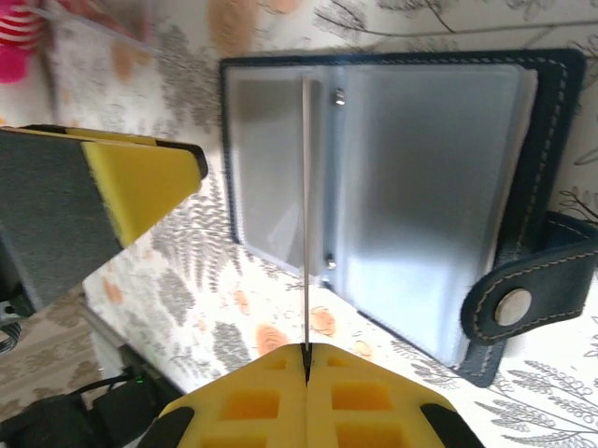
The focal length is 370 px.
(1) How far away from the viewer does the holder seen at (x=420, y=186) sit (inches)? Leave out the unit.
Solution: 4.8
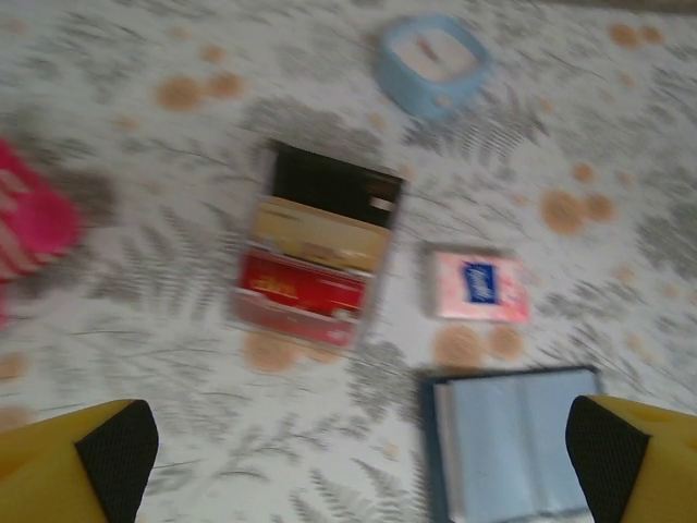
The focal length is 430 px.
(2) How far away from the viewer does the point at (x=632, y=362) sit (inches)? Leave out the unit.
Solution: 14.1
